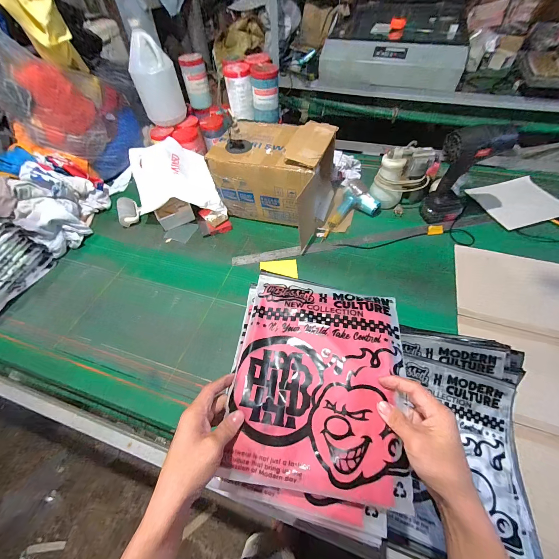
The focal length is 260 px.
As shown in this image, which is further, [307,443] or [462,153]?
[462,153]

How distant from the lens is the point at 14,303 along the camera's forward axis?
801mm

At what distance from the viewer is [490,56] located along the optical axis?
1617 millimetres

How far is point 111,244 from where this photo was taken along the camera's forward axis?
3.122 feet

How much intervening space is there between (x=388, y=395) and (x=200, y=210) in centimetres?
87.2

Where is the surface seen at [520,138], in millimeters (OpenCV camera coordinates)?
(1306, -760, 1410)

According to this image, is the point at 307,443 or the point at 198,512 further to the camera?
the point at 198,512

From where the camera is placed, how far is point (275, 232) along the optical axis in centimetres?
93.5

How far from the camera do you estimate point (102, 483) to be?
132.8 centimetres

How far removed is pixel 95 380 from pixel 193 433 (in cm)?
81.8

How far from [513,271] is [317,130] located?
2.403 ft

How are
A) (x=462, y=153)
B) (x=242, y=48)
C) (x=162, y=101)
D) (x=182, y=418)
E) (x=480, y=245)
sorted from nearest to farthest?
(x=182, y=418) < (x=462, y=153) < (x=480, y=245) < (x=162, y=101) < (x=242, y=48)

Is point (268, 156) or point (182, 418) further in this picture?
point (268, 156)

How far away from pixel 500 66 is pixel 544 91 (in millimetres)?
550

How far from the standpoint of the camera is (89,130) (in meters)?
0.996

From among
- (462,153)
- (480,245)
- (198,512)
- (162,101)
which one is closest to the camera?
(462,153)

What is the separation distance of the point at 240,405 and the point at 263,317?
0.137 meters

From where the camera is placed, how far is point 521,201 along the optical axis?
0.891 metres

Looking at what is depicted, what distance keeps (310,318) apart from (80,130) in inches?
46.03

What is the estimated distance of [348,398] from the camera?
1.143 feet

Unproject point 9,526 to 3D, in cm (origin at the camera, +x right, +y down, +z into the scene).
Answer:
(-127.6, 116.8, 123.4)

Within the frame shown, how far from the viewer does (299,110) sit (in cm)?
179.9

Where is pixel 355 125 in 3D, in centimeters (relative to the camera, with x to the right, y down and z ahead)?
(50.0, -101.6, 172.0)
